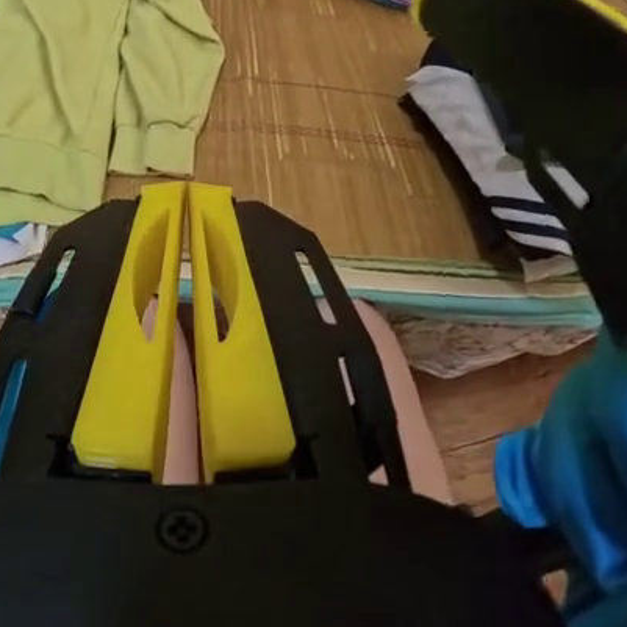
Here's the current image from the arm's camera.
Looking at this photo, would you say the surface at (30, 166) is nearer to the camera than the surface at (227, 114)? (Y/N)
Answer:
Y
Between the surface at (368, 82) and the surface at (66, 102), which is further from where the shot was taken?
Answer:
the surface at (368, 82)
What's the range from the camera to the surface at (107, 446)?
Answer:
6.4 centimetres
Find the depth of the surface at (158, 116).
Answer:
40.7 centimetres
